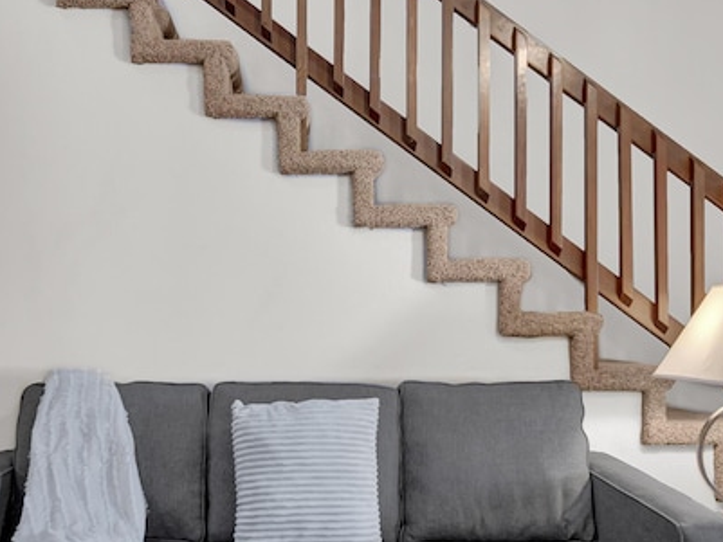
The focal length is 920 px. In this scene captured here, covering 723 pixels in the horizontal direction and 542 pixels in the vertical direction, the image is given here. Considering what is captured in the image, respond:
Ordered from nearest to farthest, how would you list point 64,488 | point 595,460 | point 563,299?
1. point 64,488
2. point 595,460
3. point 563,299

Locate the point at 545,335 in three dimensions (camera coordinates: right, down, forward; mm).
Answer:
(610, 217, 3079)

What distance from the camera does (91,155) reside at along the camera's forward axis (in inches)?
121

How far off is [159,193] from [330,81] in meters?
0.72

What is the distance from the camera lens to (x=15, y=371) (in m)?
3.05

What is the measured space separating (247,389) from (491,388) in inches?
29.7

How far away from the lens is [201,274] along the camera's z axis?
3070 mm

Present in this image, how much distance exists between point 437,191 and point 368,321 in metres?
0.90

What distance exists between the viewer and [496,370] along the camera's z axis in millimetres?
3103

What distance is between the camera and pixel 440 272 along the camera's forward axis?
306 cm

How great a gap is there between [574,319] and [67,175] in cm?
176

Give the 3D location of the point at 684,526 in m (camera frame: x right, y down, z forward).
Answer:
(0.75, 0.59, 2.15)

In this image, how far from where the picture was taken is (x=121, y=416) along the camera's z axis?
2.65 metres

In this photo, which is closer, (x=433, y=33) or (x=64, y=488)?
(x=64, y=488)

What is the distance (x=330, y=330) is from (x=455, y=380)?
453 mm

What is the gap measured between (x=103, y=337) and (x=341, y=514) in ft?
3.55

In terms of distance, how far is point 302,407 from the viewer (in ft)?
8.73

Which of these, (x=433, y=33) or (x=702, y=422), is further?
(x=433, y=33)

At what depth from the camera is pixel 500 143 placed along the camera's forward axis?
3970mm

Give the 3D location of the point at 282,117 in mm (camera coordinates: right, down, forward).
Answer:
(-265, -509, 3059)

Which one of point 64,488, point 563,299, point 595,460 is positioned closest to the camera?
point 64,488

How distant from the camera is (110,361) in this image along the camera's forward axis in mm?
3051

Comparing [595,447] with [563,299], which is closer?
[595,447]
